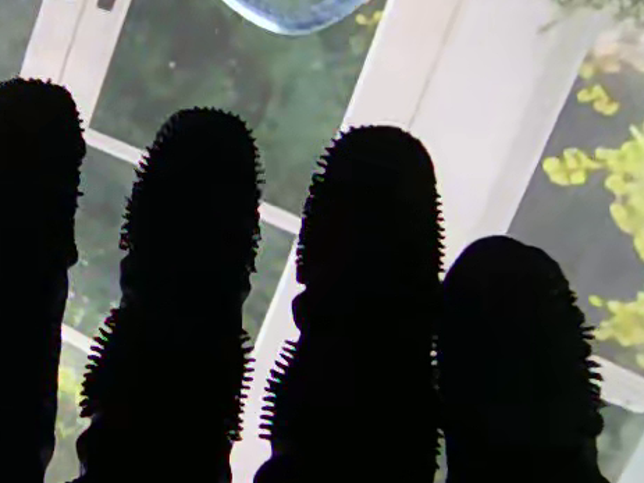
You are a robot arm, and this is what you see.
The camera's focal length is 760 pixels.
The z-distance from the camera to the spot at x=50, y=17 is 61 centimeters.
The distance between the camera and the spot at x=488, y=91 comes out to 53 centimeters.
Between the spot at x=629, y=20 and the spot at x=6, y=210, the one more in the foreground is the spot at x=6, y=210.
From where the picture was taken, the spot at x=466, y=34 is about 52 centimeters away.
The spot at x=47, y=20 has a depth from the camera of 62 centimeters.
